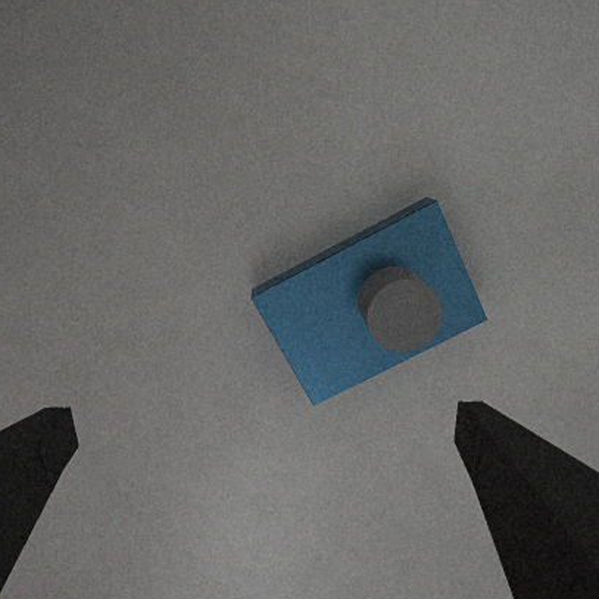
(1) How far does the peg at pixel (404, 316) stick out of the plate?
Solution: ~1.2 inches
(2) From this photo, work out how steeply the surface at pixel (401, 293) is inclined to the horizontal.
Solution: ~0 deg
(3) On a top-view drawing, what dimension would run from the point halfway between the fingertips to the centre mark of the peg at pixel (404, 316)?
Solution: ~2.6 inches
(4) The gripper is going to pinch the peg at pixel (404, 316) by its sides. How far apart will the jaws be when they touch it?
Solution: ~1.4 inches
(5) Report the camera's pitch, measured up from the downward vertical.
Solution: ~16 deg
